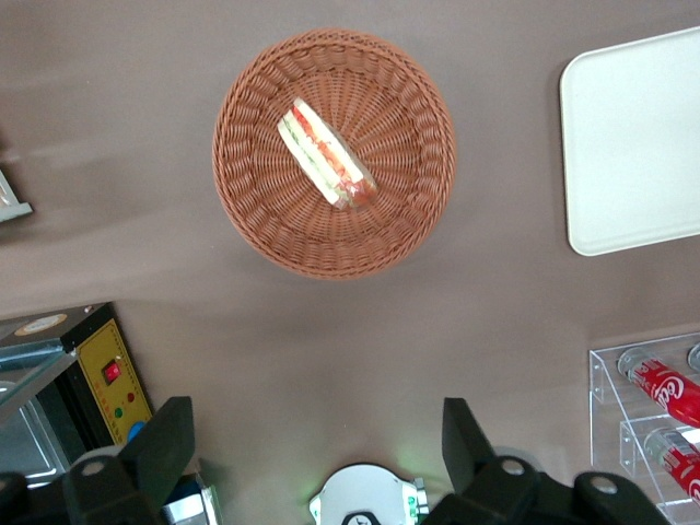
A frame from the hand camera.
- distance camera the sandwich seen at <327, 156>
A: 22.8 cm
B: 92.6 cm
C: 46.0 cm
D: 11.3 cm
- C
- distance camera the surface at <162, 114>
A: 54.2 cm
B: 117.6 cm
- A
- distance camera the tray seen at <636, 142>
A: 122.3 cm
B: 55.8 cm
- B
